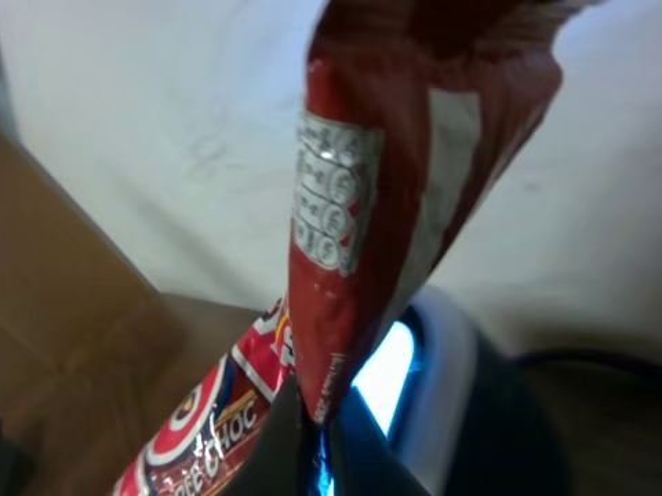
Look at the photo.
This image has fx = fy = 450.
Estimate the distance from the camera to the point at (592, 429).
0.156 meters
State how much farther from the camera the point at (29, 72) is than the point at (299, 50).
0.245 meters
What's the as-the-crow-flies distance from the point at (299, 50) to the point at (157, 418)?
0.332 meters
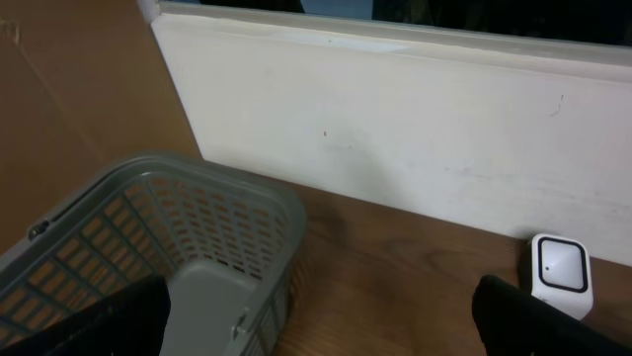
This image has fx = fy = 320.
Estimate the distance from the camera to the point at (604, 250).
0.609 meters
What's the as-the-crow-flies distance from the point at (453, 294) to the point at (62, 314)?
0.611 meters
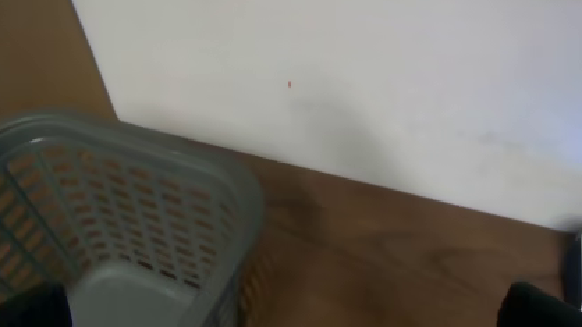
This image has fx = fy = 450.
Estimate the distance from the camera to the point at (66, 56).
0.676 meters
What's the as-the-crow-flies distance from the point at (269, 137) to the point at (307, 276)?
0.237 meters
